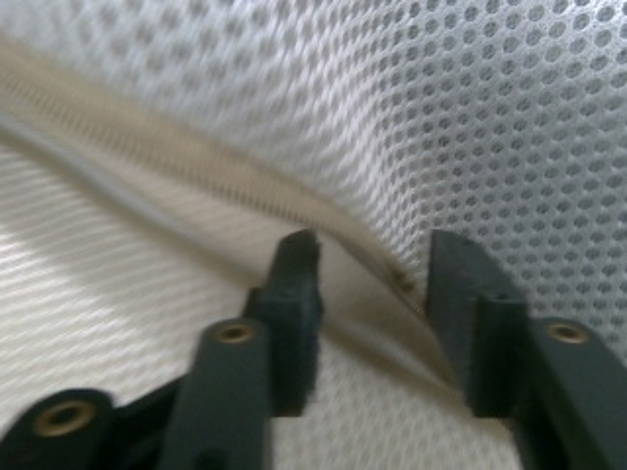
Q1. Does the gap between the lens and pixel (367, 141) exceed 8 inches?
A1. no

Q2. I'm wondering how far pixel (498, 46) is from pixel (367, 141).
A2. 1.7 inches

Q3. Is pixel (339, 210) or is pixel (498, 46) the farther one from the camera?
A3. pixel (339, 210)

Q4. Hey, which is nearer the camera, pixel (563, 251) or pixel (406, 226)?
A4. pixel (563, 251)

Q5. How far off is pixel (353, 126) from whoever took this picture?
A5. 4.8 inches

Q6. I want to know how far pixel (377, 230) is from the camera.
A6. 5.4 inches

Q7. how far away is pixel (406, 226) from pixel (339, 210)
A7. 0.9 inches

